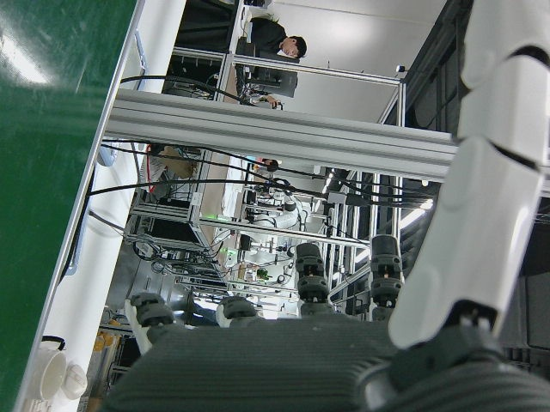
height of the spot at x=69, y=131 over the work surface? 0.0 cm.
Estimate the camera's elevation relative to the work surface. 14.5 cm.
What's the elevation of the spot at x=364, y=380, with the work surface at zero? 17.4 cm.
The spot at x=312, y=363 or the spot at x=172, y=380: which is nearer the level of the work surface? The spot at x=172, y=380.
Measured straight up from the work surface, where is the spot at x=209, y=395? 14.2 cm.
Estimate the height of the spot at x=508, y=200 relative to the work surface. 19.5 cm.
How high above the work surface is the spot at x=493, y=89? 19.3 cm.
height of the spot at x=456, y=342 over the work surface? 18.8 cm.
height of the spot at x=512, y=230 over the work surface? 19.7 cm.
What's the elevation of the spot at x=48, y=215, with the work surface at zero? 0.0 cm.
